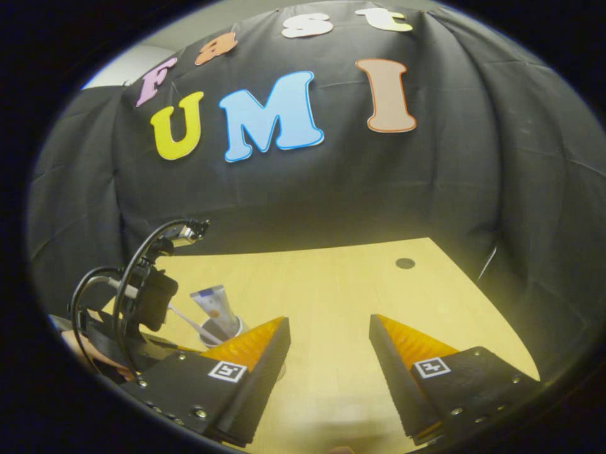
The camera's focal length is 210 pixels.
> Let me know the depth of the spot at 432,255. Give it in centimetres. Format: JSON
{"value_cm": 51.6}
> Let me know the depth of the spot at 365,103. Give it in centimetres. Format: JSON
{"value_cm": 45.7}
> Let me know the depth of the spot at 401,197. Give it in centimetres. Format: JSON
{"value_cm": 56.3}
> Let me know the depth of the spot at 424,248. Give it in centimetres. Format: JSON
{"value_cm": 55.7}
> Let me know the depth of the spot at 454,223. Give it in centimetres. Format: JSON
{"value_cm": 51.7}
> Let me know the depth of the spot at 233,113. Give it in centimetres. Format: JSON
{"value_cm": 58.0}
